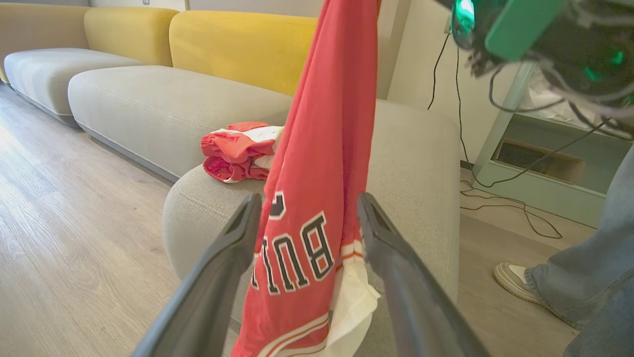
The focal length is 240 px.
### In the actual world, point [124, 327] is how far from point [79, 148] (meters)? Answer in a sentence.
The segment joining point [124, 327] and point [79, 148] has a length of 1.119 m.

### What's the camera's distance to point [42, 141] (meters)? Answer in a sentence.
The distance between the lens and point [42, 141] is 1.238 m.

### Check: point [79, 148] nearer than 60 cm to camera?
no

